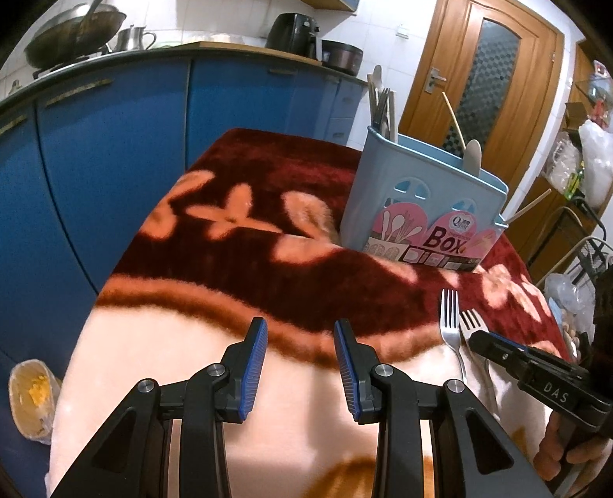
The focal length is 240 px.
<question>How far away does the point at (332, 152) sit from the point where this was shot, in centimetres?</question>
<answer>Around 42 centimetres.</answer>
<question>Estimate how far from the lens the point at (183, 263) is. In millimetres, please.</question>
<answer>Around 168 millimetres.</answer>
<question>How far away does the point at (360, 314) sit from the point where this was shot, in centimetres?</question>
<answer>Around 17 centimetres.</answer>
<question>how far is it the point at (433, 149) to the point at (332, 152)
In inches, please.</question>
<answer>Around 9 inches.</answer>
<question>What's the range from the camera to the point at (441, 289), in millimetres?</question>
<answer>Around 208 millimetres.</answer>
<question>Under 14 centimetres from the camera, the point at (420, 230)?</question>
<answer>No.</answer>
